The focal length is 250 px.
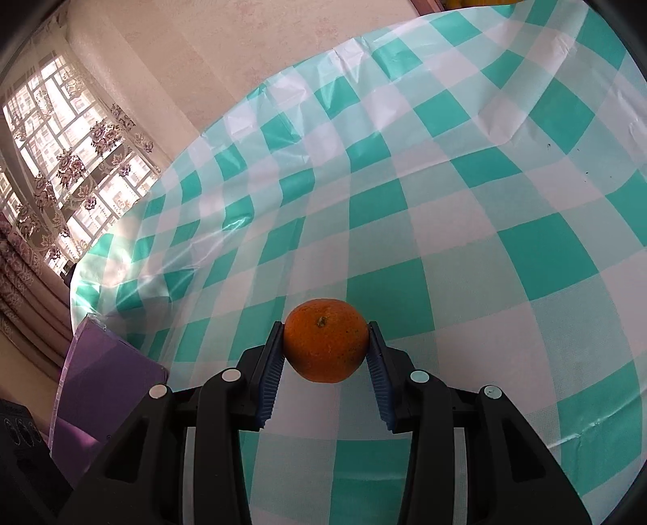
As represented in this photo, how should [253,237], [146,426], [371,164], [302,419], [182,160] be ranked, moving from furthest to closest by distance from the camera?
[182,160], [253,237], [371,164], [302,419], [146,426]

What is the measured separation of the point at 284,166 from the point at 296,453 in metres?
0.375

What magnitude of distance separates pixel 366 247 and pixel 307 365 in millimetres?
119

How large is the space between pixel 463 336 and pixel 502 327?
0.022 metres

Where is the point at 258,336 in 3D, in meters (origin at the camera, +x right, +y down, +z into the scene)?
(-0.056, 0.058, 0.197)

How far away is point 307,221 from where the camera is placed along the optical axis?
0.899 ft

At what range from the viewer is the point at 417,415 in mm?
63

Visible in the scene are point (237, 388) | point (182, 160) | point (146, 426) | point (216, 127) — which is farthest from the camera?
point (182, 160)

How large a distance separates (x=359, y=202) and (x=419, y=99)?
0.575 feet

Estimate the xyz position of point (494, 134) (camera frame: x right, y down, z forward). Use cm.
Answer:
(18.0, -14.1, 19.2)

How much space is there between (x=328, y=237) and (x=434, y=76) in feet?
0.861

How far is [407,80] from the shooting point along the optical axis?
255 mm

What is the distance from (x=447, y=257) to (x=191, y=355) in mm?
266

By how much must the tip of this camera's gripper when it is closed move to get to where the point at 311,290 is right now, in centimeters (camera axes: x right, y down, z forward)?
(-1.2, -1.8, 7.0)

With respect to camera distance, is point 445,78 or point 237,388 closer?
point 237,388

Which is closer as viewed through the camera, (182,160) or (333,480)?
(333,480)

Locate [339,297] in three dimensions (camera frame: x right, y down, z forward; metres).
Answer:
(0.010, 0.022, 0.180)

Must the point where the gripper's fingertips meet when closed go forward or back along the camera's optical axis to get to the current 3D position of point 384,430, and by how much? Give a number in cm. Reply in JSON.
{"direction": "back", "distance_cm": 2.6}

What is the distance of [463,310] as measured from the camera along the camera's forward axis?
0.122m

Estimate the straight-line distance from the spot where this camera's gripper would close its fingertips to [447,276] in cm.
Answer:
8.1

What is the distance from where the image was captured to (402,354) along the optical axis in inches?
3.70

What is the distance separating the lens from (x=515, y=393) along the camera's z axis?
0.079 metres

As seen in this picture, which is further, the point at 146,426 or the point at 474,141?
the point at 474,141

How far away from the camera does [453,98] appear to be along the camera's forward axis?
0.224 m

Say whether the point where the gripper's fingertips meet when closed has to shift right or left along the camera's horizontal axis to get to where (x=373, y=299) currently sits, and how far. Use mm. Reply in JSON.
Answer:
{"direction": "right", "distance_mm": 30}

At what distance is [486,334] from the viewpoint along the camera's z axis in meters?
0.106

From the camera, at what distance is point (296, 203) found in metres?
0.326
